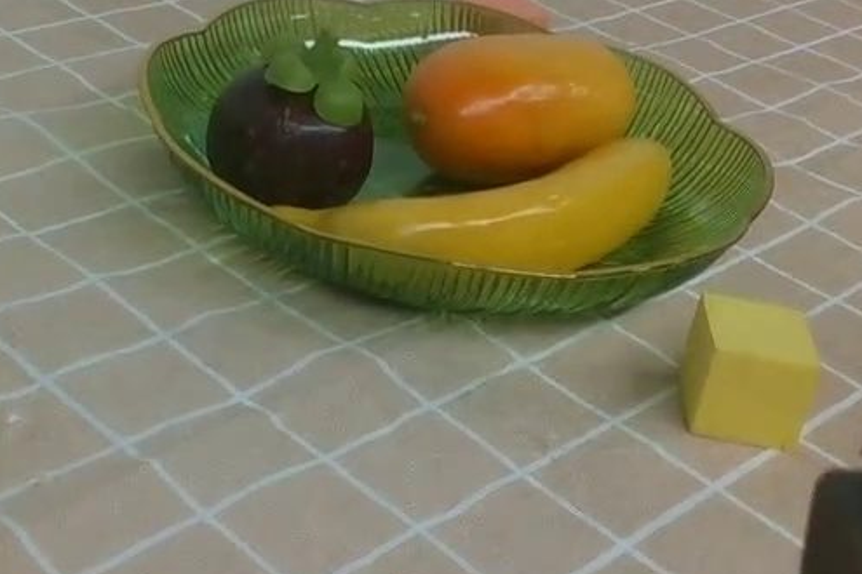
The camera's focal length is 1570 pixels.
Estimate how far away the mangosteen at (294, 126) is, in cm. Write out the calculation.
Actual size ≈ 6.3 cm
Edge pixels: (206, 147), (367, 109)
Apparent size = √((367 - 206)² + (147 - 109)²) = 165 px
Distance = focal length · actual size / apparent size = 1570 · 6.3 / 165 = 59.9 cm
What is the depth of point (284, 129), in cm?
57.5
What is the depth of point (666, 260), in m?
0.54
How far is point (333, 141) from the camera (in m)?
0.58
